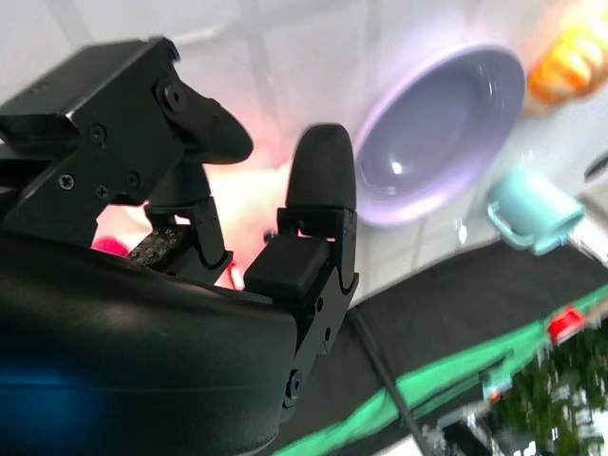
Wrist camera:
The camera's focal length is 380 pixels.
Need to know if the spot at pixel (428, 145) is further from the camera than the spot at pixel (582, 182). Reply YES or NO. NO.
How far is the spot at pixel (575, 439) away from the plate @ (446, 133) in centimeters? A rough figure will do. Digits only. 449
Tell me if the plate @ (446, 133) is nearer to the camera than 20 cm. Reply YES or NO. NO.
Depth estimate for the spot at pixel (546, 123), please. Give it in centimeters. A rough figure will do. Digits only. 45
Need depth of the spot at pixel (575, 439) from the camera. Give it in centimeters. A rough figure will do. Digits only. 353
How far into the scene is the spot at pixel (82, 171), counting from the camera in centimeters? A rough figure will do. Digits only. 7
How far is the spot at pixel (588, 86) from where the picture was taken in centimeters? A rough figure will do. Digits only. 35
